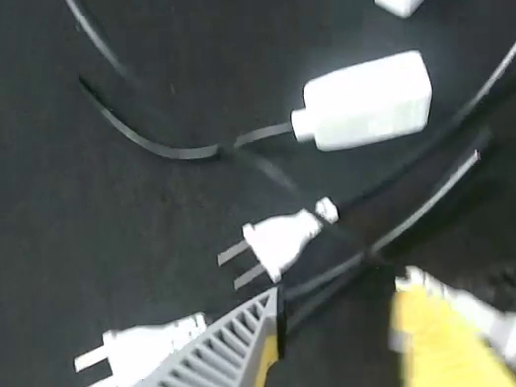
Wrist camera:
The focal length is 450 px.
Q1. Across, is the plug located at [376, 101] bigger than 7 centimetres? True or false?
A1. false

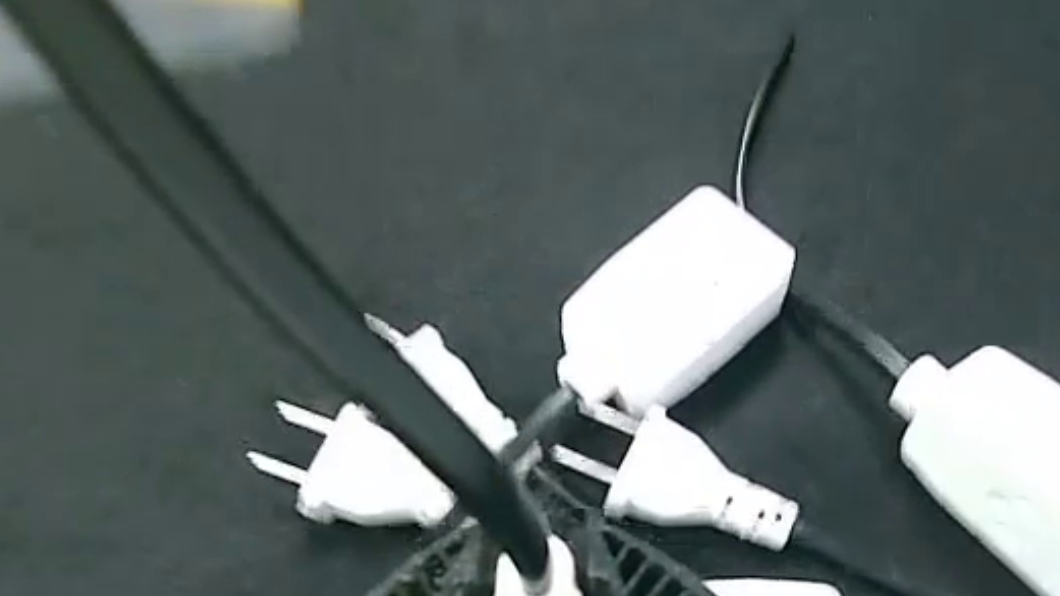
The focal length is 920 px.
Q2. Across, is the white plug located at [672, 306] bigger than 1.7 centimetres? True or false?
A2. true

